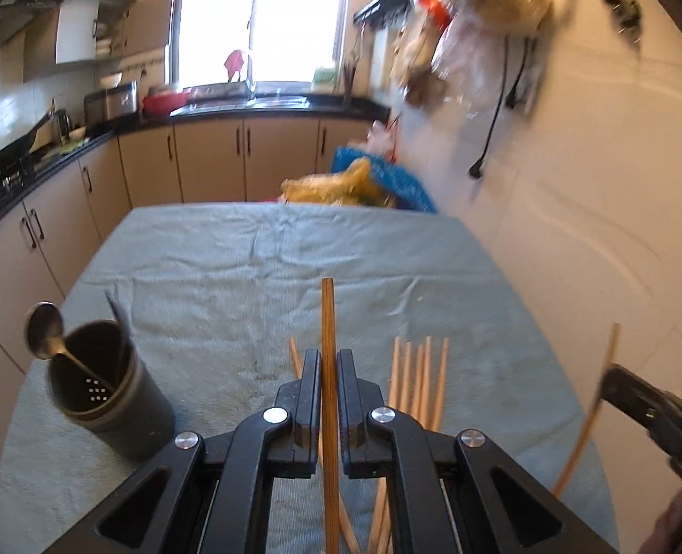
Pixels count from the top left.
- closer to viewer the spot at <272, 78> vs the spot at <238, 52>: spot at <238, 52>
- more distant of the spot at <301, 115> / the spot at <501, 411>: spot at <301, 115>
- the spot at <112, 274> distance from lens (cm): 32.9
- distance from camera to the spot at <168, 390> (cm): 22.6
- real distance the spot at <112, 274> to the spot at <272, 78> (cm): 180.9
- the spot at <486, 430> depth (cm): 23.8
